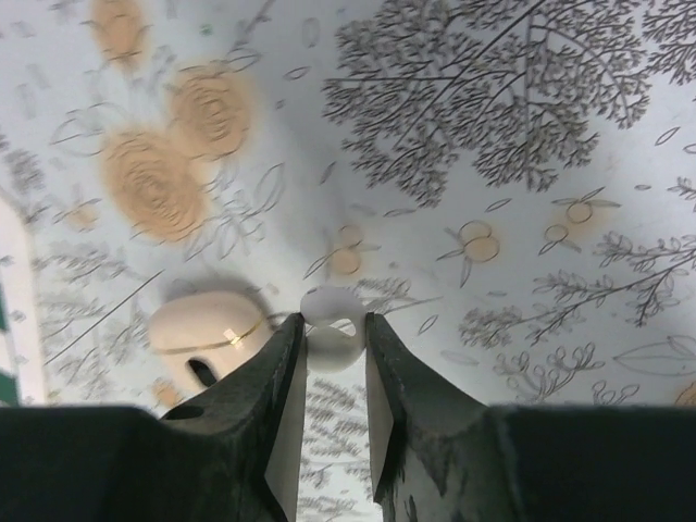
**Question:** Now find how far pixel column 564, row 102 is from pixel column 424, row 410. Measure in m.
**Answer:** 0.095 m.

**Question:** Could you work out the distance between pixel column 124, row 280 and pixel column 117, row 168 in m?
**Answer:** 0.054 m.

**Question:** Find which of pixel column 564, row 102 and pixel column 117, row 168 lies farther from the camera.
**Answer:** Pixel column 117, row 168.

